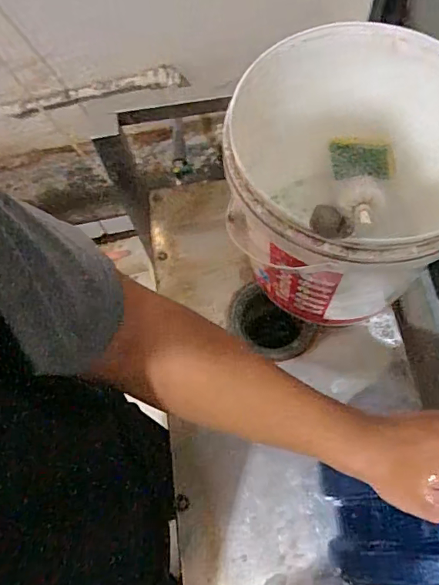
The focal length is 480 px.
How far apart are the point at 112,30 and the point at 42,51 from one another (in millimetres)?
158

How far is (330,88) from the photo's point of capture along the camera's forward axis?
64.6 cm

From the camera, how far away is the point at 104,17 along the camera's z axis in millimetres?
934

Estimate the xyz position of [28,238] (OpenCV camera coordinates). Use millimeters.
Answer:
(-117, -34, 302)

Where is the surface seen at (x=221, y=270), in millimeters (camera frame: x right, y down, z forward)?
(5, -37, 772)

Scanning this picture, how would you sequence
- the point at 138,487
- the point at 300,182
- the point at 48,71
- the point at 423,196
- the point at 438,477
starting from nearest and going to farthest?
the point at 438,477
the point at 138,487
the point at 423,196
the point at 300,182
the point at 48,71

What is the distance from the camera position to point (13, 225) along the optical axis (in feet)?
0.957

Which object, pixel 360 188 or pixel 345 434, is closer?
pixel 345 434

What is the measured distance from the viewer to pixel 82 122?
3.785ft

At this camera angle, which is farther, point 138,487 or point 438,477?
point 138,487

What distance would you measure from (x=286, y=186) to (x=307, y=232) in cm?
35.5

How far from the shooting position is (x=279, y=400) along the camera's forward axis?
1.367 feet

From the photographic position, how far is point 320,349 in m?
0.743

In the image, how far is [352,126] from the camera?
2.271ft

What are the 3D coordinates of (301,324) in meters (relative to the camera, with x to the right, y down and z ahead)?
(0.129, 0.048, 0.738)

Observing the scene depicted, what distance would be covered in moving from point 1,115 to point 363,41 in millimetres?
860

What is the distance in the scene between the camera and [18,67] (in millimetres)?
941

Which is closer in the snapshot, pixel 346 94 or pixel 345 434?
pixel 345 434

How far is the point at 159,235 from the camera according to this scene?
83.6 centimetres

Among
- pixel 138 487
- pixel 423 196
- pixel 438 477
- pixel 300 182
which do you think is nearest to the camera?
pixel 438 477

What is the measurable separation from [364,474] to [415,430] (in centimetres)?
5.7

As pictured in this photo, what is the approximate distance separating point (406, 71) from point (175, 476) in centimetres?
61.9

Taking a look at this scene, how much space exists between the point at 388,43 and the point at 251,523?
0.639 meters
